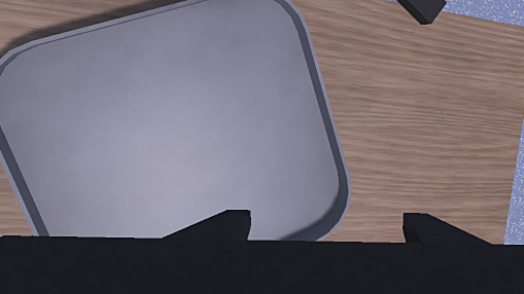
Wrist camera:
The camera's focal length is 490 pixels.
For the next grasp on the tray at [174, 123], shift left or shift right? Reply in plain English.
To bring the tool in line with the tray, nudge it left.
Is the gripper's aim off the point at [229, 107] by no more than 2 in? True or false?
False.
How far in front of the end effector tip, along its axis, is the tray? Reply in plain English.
Moving straight along its axis, the tool tip reaches the level of the tray after 9.3 in.
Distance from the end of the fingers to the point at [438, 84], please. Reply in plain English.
The straight-line distance between the gripper tips and the point at [438, 84] is 13.4 in.
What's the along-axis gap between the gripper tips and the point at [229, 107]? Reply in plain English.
Measured along the approach axis, the fingertips are short of the point at [229, 107] by 9.9 in.
